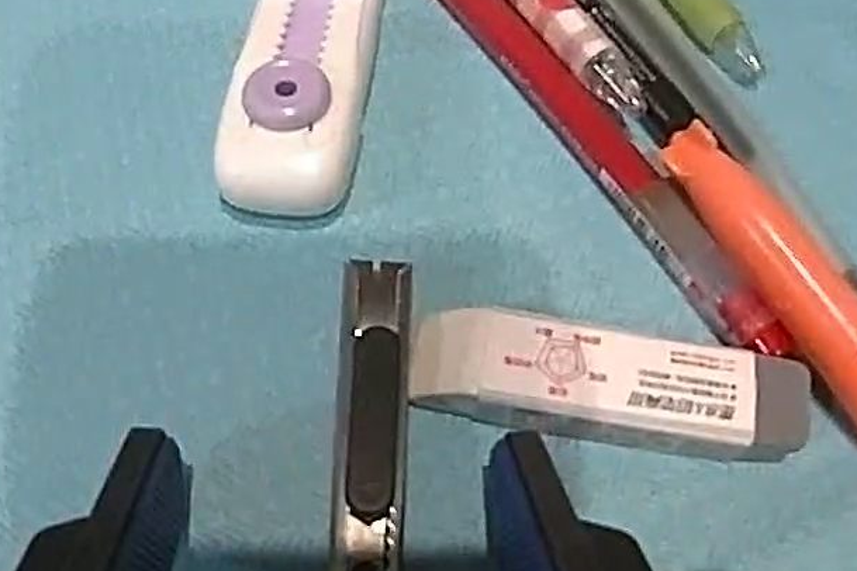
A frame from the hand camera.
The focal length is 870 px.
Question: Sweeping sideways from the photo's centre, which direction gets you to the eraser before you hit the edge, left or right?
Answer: Right.

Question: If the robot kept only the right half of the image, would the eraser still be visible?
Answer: Yes.

